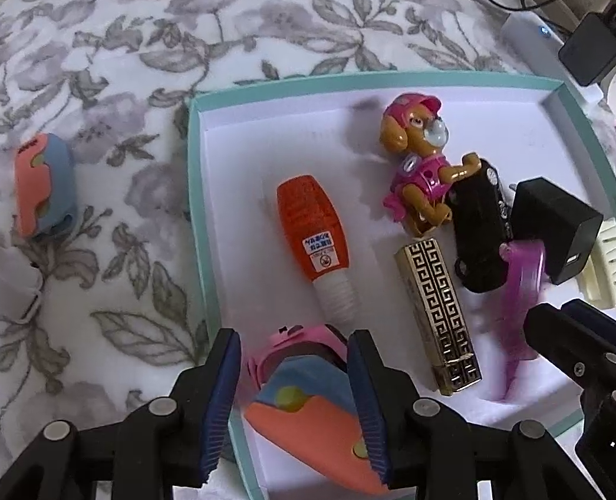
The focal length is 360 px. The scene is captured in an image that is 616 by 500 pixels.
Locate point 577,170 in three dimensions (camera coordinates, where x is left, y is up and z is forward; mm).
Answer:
(-220, 63, 230)

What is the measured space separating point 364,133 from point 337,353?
0.13 m

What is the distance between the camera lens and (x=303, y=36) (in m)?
0.24

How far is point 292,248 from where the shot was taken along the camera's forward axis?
17.9 centimetres

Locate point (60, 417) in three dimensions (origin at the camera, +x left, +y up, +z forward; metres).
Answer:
(0.137, -0.096, 0.153)

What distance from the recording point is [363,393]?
9.8 cm

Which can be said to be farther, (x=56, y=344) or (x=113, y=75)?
(x=113, y=75)

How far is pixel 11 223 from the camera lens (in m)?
0.18

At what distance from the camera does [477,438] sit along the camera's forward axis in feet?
0.23

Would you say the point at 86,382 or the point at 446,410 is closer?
the point at 446,410

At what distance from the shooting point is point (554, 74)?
245 millimetres

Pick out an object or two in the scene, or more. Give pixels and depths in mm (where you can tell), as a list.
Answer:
- blue-and-orange toy (313,424): 131 mm
- tray (204,206)

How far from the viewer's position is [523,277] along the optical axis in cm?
15.1

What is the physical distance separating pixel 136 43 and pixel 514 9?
1.185 feet

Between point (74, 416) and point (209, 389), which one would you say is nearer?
point (209, 389)

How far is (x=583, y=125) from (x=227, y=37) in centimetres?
29.0

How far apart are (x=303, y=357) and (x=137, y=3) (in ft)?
1.07

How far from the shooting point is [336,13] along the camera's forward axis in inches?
9.98
